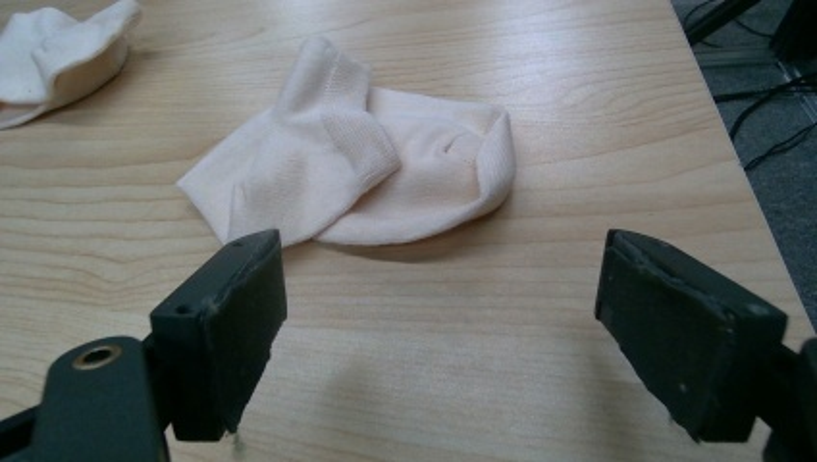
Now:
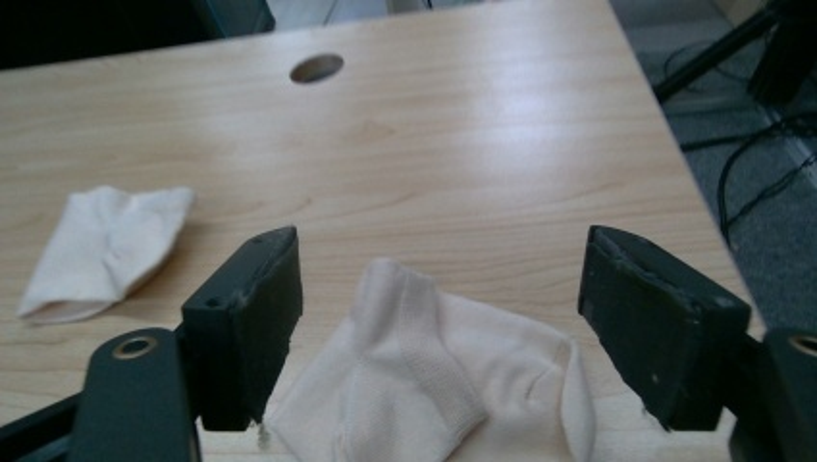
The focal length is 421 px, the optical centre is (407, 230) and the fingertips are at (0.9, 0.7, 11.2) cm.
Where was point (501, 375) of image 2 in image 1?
[423, 135]
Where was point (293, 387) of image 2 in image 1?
[207, 155]
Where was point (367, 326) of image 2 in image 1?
[289, 93]
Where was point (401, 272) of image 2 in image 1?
[332, 49]
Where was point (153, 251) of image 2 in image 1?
[86, 49]
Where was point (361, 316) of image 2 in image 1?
[285, 86]
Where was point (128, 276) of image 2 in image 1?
[56, 67]
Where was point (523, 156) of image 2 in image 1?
out of view
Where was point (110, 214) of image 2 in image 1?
[51, 29]
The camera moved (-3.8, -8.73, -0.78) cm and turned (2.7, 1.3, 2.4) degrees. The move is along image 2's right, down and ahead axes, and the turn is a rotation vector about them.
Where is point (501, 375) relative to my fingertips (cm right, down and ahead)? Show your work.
In image 1: (423, 135)
Lens distortion: small
Corrected for the turn = (423, 135) rotated by (-2.7, -1.3, -2.4) degrees = (410, 155)
Disparity in y = 155 - 375 = -220 px
Pixels from centre = 155 - 230 = -75 px
Depth = (focal length * move down - pixels from centre * move ahead) / disparity = (421 * (-8.73) - (-75) * (-0.78)) / (-220) = (-3675.33 - 58.5) / (-220) = -3733.83 / (-220) = 17.0 cm
Right of the camera = (x - centre x) * depth / focal length = (501 - 407) * 17.0 / 421 = 3.8 cm
Down from the camera = (y - centre y) * depth / focal length = (375 - 230) * 17.0 / 421 = 5.9 cm
Offset = (right, down, depth) - fingertips = (3.8, 5.9, 17.0) - (0.9, 0.7, 11.2) = (2.9, 5.2, 5.8) cm
Would the fingertips close on that exact spot? no
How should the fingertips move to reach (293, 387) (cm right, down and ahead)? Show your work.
In image 1: (207, 155)
Lens distortion: small
Corrected for the turn = (207, 155) rotated by (-2.7, -1.3, -2.4) degrees = (194, 183)
Disparity in y = 183 - 387 = -204 px
Pixels from centre = 183 - 230 = -47 px
Depth = (focal length * move down - pixels from centre * move ahead) / disparity = (421 * (-8.73) - (-47) * (-0.78)) / (-204) = (-3675.33 - 36.66) / (-204) = -3711.99 / (-204) = 18.2 cm
Right of the camera = (x - centre x) * depth / focal length = (293 - 407) * 18.2 / 421 = -4.9 cm
Down from the camera = (y - centre y) * depth / focal length = (387 - 230) * 18.2 / 421 = 6.8 cm
Offset = (right, down, depth) - fingertips = (-4.9, 6.8, 18.2) - (0.9, 0.7, 11.2) = (-5.8, 6.1, 7.0) cm
Would the fingertips close on that exact spot? no
